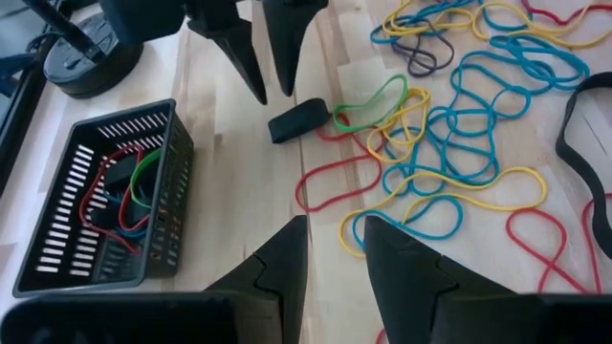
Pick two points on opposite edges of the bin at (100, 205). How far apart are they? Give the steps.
True span ≈ 11.4 cm
Edge pixels: (49, 191), (184, 213)
Span in pixels = sqrt((184 - 49)^2 + (213 - 191)^2) = 137 px
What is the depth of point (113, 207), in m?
0.277
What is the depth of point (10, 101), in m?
0.400
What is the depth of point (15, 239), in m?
0.318
